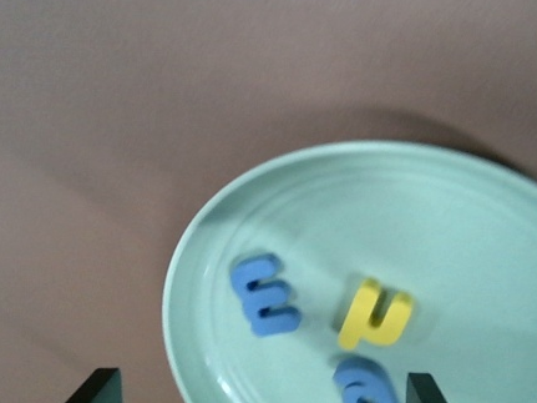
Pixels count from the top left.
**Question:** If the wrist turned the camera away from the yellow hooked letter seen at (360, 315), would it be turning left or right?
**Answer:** Left.

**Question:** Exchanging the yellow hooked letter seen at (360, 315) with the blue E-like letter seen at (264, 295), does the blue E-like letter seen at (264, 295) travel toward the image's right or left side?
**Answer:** Right.

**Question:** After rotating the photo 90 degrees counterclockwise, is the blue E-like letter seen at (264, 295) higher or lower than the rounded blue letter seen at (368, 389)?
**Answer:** Lower.

